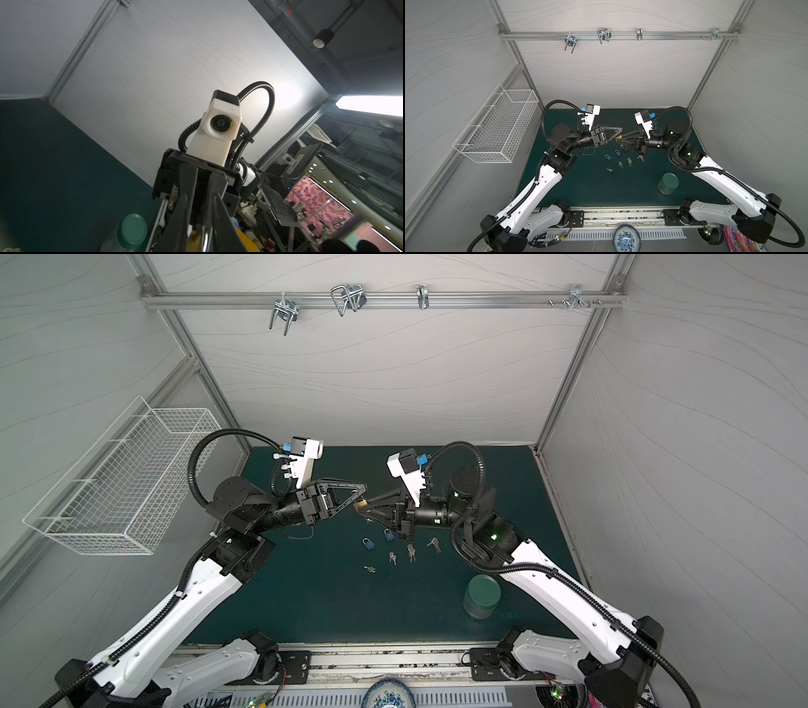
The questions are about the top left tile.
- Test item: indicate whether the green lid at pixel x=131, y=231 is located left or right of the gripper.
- Left.
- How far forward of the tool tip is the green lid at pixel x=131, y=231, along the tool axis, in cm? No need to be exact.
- 16 centimeters.
